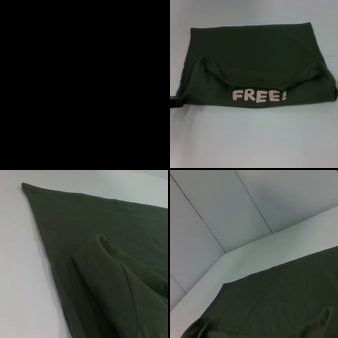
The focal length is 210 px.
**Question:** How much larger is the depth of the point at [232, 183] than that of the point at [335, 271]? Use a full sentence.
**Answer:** The difference in camera distance, the point at [232, 183] minus the point at [335, 271], is 562 millimeters.

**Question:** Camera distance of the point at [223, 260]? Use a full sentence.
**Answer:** Looking through the camera, the point at [223, 260] is about 1242 millimeters away.

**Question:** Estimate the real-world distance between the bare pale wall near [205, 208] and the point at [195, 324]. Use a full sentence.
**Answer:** distance from the bare pale wall near [205, 208] to the point at [195, 324] is roughly 741 millimeters

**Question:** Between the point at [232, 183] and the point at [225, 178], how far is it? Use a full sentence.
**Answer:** distance from the point at [225, 178] to the point at [232, 183] is roughly 42 millimeters

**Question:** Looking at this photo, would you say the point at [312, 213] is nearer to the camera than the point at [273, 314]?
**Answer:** No

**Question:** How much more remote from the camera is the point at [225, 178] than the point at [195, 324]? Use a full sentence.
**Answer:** Subtracting the depth of the point at [195, 324] from that of the point at [225, 178] gives 381 millimeters.

